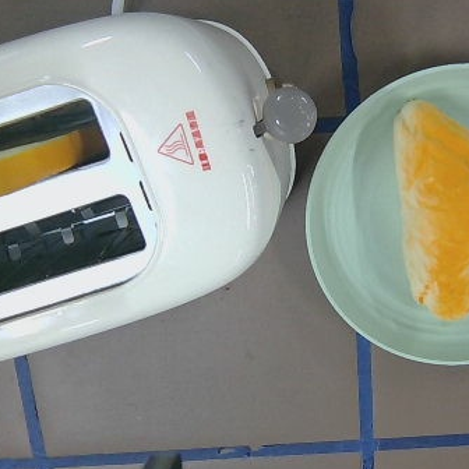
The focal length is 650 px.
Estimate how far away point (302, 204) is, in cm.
43.4
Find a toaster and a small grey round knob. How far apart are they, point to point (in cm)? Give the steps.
Toaster: pixel (84, 175), depth: about 27.2 cm
Small grey round knob: pixel (289, 110), depth: about 28.0 cm
Offset in the image plane: about 9.0 cm
Depth offset = 28.0 - 27.2 = 0.8 cm
Distance = sqrt(offset in the image plane^2 + depth offset^2) = sqrt(9.0^2 + 0.8^2) = 9.0 cm
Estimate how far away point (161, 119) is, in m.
0.262
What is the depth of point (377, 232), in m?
0.430
